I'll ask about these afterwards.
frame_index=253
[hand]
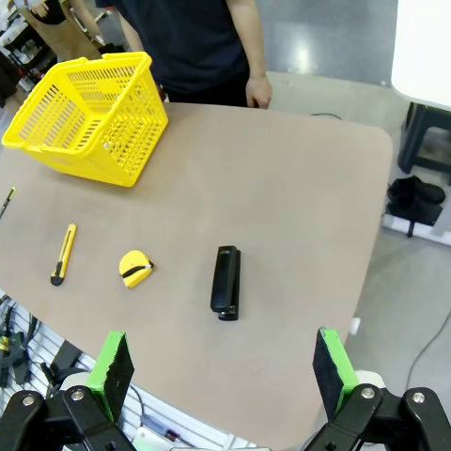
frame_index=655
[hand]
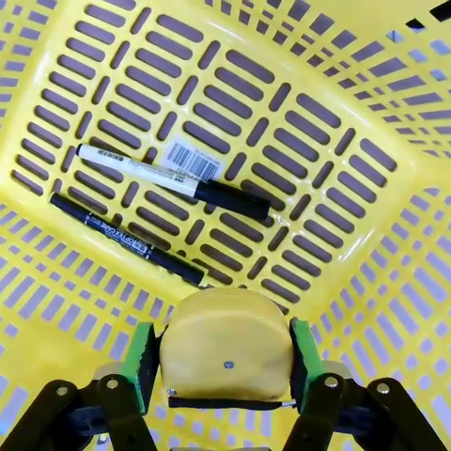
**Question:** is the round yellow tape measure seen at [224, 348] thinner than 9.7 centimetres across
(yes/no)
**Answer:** yes

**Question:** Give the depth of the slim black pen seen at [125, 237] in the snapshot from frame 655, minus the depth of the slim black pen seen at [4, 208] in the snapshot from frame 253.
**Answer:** -64.0 centimetres

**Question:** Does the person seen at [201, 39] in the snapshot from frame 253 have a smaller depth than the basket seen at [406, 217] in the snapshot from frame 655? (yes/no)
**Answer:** no

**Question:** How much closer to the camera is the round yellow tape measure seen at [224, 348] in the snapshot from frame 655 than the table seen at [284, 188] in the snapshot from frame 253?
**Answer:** 48.1 centimetres

